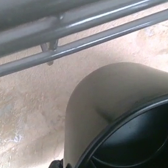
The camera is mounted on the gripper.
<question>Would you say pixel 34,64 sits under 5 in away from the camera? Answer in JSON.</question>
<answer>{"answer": true}</answer>
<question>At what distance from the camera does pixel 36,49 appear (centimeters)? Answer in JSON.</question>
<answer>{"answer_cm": 19.2}</answer>
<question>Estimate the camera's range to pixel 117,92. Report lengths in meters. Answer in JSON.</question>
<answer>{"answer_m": 0.095}</answer>
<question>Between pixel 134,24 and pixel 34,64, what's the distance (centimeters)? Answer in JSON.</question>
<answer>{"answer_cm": 4.5}</answer>
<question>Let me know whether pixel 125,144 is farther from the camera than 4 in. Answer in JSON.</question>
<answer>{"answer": true}</answer>
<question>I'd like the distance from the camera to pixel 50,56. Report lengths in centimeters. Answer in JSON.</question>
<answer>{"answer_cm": 9.8}</answer>
